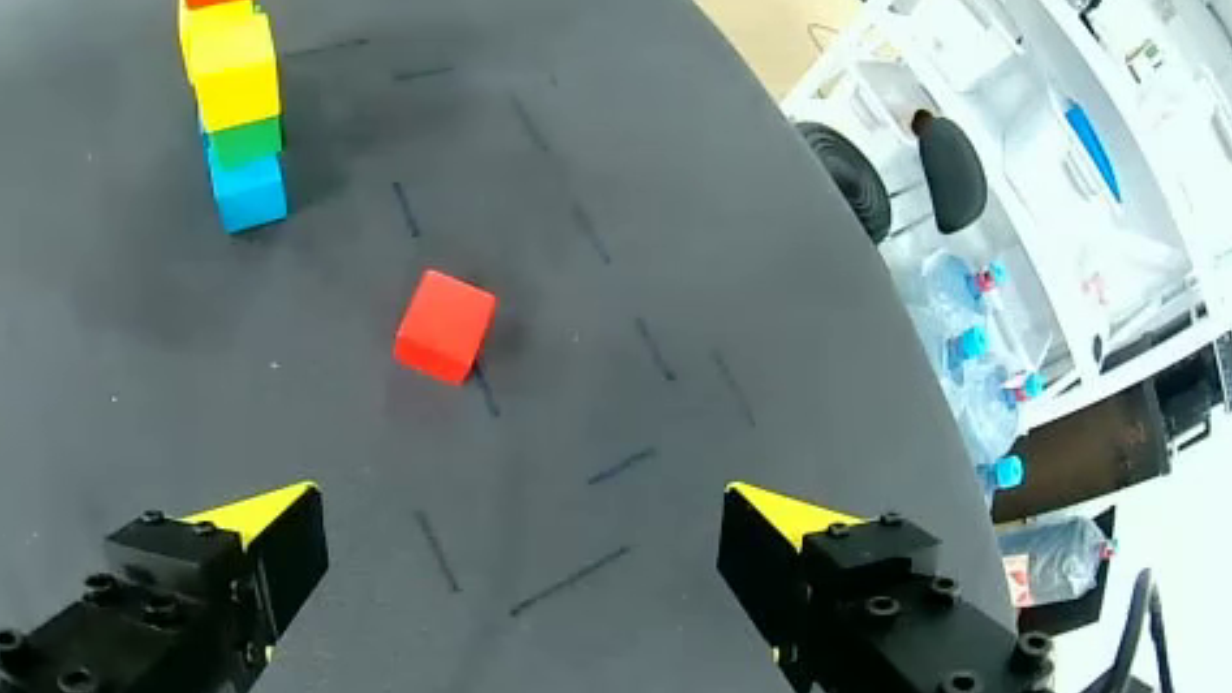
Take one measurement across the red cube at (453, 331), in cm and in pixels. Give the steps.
Actual size ≈ 2.9 cm
Edges: (408, 313), (480, 342)
Size in pixels = √((480 − 408)² + (342 − 313)²) = 78 px
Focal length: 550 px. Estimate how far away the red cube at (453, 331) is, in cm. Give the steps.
Distance from the camera = focal length × actual size / size in pixels = 550 × 2.9 / 78 = 20.4 cm
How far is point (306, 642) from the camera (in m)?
0.16
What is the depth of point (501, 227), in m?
0.26
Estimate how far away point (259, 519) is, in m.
0.08
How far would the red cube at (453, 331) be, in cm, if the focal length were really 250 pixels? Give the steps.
Distance from the camera = focal length × actual size / size in pixels = 250 × 2.9 / 78 = 9.3 cm
